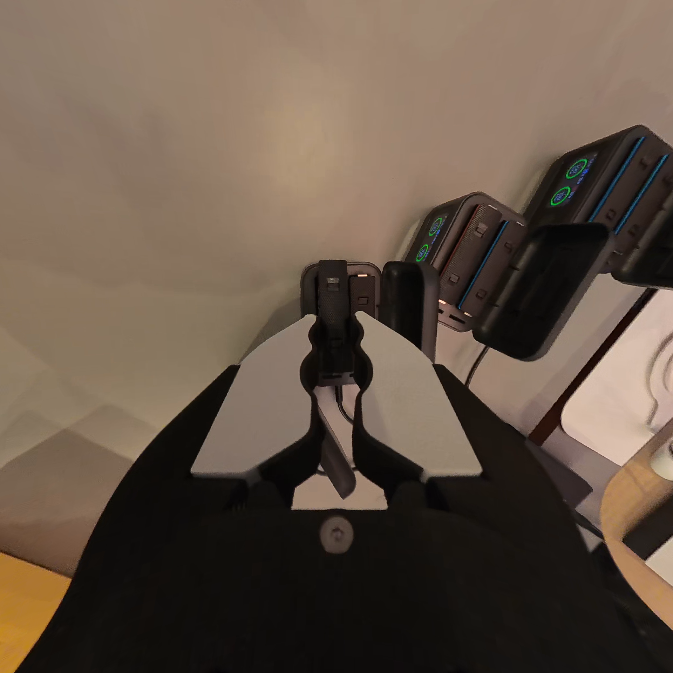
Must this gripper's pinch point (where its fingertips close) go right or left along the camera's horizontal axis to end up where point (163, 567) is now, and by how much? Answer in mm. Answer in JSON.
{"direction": "left", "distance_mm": 28}

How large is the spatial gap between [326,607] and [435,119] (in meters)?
0.248

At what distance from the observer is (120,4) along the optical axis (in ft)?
0.514

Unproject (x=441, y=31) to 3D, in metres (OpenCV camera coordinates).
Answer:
(0.066, -0.191, 0.177)

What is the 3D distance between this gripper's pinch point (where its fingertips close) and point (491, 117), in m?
0.184

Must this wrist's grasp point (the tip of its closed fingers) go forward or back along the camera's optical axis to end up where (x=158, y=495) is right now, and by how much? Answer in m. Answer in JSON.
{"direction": "back", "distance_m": 0.085}

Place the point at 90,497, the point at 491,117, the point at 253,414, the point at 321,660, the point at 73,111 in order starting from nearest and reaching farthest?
the point at 321,660 < the point at 253,414 < the point at 73,111 < the point at 491,117 < the point at 90,497

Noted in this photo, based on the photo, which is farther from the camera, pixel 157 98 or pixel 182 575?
pixel 157 98

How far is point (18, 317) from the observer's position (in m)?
0.193

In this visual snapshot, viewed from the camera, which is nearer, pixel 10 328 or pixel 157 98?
pixel 157 98

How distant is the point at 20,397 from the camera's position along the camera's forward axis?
0.207 meters

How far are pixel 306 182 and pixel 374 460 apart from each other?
0.605 ft

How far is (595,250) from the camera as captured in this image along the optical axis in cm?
13.8

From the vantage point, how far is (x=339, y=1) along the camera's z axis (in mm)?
168

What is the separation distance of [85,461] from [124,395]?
6.7 centimetres

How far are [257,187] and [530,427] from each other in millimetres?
312

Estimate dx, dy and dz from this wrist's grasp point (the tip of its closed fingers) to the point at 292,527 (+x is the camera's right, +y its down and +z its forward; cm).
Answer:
(-0.8, 4.3, -9.4)

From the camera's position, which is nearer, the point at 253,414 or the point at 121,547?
the point at 121,547

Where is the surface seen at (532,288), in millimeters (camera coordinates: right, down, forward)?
(114, -28, 164)

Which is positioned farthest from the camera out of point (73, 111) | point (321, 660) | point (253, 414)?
point (73, 111)

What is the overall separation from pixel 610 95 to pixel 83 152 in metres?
0.353

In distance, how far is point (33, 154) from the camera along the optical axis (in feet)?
0.559

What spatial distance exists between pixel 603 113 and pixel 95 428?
442 mm

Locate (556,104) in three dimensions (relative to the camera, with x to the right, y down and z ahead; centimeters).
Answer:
(15.3, -16.1, 19.6)

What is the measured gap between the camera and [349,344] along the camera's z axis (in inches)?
5.53

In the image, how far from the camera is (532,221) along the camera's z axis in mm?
199

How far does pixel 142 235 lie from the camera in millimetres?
189
